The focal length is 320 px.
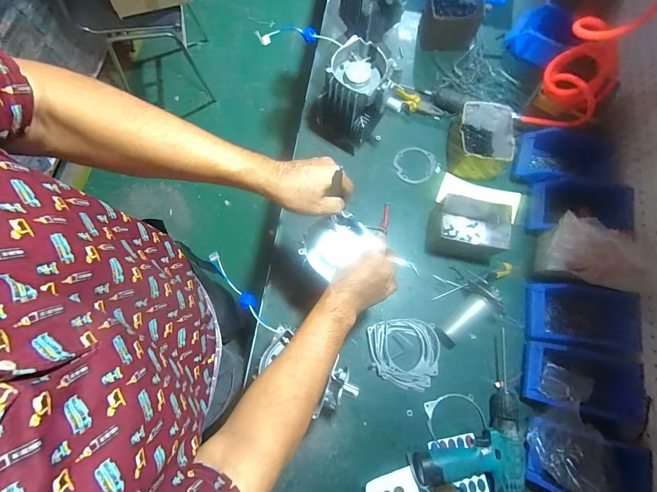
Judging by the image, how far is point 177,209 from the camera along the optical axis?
1528 millimetres

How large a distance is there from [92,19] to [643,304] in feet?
6.322

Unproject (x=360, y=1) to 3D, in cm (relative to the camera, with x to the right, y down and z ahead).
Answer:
(7.6, -59.2, 80.1)

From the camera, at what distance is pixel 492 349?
69.5 centimetres

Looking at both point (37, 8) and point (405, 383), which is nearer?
point (405, 383)

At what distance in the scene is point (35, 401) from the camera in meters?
0.155

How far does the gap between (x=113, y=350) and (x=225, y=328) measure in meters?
0.842

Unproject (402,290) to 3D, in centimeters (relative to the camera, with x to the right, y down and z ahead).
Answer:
(16.8, 10.1, 73.7)

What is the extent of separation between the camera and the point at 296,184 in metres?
0.415

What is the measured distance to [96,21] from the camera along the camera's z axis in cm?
126.6

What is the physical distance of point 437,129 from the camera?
85.4cm

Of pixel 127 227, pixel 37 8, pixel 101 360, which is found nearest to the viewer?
pixel 101 360

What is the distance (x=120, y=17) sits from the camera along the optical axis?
1270mm

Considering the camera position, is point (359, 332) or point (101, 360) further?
point (359, 332)

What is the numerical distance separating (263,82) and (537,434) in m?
1.811

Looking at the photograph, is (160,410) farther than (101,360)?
Yes

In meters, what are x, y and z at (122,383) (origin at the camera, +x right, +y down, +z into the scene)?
(-0.135, 0.091, 0.207)

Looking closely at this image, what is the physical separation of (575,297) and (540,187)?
10.21 inches

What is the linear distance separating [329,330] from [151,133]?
0.309 m

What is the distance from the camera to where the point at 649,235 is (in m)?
0.663

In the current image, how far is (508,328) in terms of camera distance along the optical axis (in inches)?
27.67

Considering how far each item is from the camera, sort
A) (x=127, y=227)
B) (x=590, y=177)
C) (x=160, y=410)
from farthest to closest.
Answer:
(x=590, y=177), (x=127, y=227), (x=160, y=410)

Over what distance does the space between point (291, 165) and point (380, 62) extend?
0.421 meters
